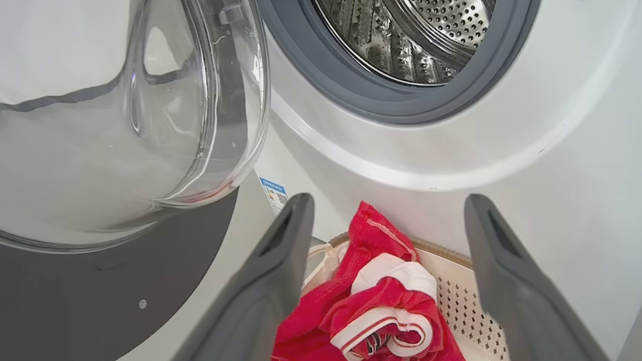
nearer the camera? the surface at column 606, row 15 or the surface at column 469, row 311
the surface at column 606, row 15
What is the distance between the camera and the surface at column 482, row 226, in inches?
about 3.5 inches
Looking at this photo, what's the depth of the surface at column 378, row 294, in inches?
about 17.0 inches
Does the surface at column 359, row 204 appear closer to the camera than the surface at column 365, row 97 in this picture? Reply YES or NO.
NO
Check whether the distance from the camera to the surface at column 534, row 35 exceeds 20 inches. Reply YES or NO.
NO
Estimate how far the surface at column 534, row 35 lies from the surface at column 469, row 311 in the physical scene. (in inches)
about 14.9 inches
